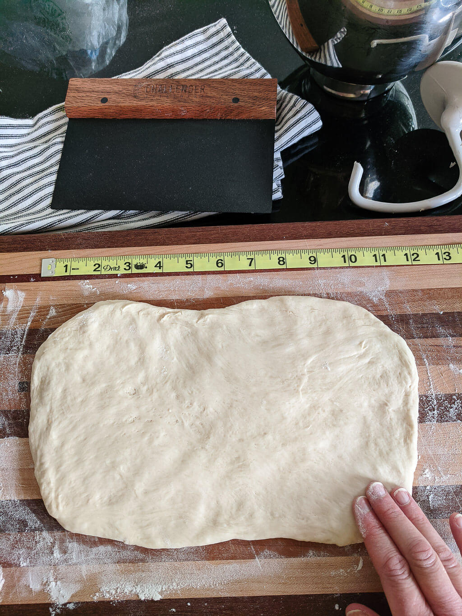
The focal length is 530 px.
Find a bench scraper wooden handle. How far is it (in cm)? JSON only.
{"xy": [171, 97], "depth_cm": 45.5}
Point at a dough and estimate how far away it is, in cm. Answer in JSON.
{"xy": [220, 420], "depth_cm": 38.3}
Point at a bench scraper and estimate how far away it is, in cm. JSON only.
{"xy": [168, 145], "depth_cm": 45.4}
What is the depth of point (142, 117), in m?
0.460
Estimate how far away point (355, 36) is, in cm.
39.6
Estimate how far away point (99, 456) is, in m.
0.381
